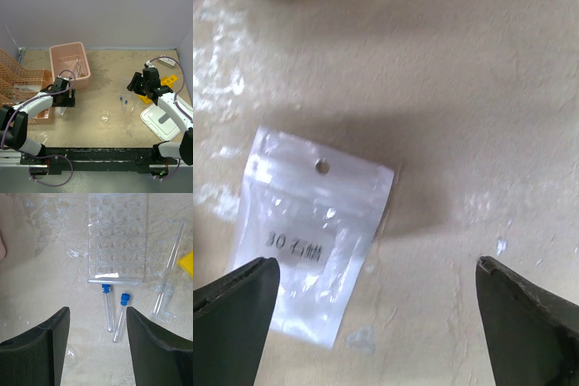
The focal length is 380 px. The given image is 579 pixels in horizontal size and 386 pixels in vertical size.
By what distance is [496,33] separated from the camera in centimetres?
14.8

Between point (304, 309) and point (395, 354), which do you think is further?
point (395, 354)

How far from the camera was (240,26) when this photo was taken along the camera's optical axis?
0.140m

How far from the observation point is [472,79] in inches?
6.02

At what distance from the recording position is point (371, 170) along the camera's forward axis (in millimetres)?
160

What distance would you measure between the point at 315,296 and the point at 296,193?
0.161 ft

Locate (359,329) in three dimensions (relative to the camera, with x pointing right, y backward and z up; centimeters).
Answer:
(-1.3, -18.9, -7.0)

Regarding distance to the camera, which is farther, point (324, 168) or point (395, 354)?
point (395, 354)

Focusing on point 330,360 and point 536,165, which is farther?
point 330,360

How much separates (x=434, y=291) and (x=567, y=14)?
135 mm

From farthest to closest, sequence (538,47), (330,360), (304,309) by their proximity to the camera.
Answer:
(330,360), (304,309), (538,47)

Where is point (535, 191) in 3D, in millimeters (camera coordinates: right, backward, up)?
(69, -171, 1)

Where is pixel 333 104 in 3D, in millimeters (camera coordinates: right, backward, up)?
(-21, -152, 36)

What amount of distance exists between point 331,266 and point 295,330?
4.0 cm

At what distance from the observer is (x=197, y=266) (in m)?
0.170

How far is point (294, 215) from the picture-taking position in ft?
0.527

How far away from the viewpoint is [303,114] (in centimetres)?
15.2

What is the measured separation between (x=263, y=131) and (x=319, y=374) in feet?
0.424

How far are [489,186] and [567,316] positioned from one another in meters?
0.091

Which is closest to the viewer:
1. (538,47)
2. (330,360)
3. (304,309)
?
(538,47)

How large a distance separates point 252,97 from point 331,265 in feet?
0.254

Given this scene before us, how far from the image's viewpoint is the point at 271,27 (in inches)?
5.55

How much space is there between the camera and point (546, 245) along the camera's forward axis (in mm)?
181
